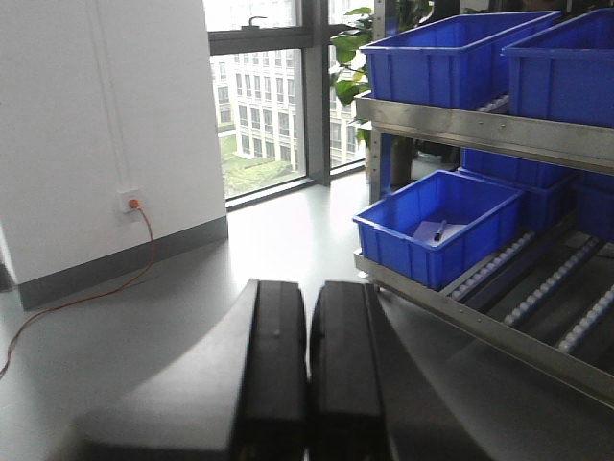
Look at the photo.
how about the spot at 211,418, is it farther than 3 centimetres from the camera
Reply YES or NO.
YES

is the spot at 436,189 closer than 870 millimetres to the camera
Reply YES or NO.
NO

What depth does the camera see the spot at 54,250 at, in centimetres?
182.6 centimetres

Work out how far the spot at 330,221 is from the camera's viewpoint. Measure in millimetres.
2373 millimetres

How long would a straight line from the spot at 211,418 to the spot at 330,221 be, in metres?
2.315 metres

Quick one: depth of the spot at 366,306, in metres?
0.103 metres

